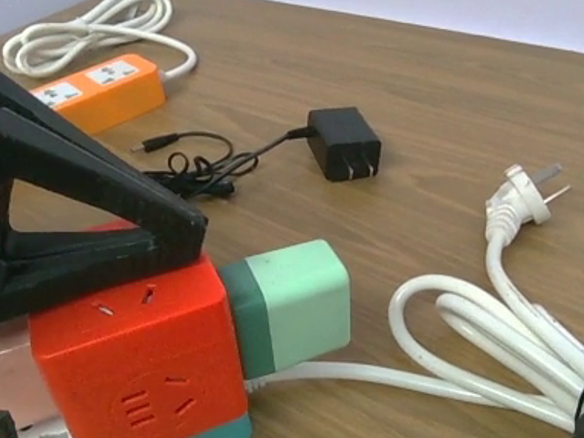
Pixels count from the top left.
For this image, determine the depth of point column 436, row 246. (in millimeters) Point column 436, row 246 sits about 325 millimeters away.
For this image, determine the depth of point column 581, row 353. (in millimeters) Point column 581, row 353 sits about 217 millimeters away.
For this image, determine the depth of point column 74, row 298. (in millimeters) Point column 74, row 298 sits about 184 millimeters away.
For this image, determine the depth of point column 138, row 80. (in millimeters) Point column 138, row 80 sits about 470 millimeters away.
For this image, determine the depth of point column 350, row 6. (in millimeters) Point column 350, row 6 sits about 640 millimeters away.
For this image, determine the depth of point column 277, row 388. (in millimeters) Point column 277, row 388 sits about 261 millimeters away.
